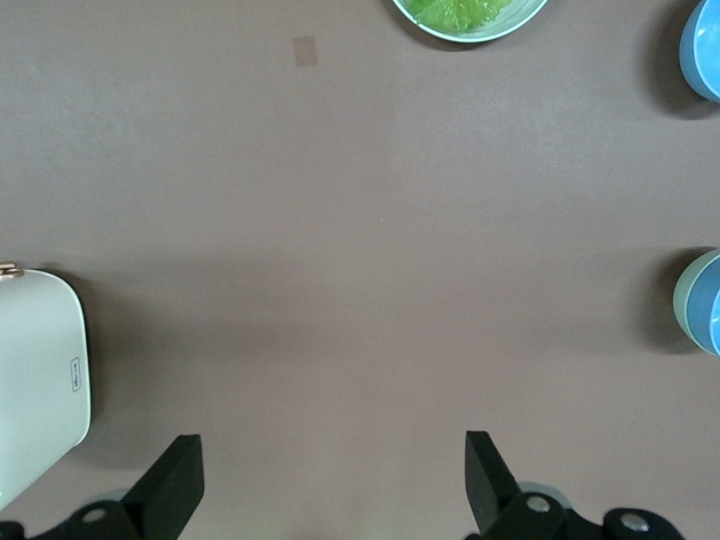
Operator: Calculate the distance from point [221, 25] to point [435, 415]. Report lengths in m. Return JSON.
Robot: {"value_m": 0.521}
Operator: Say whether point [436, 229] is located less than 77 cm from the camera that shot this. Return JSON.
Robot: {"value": true}
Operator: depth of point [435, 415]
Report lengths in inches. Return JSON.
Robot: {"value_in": 22.5}
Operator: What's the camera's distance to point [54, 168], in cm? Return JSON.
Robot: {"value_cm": 50.4}
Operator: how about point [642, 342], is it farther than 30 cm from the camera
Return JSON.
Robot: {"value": true}
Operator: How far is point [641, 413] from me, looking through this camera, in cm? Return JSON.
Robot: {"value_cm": 57.2}
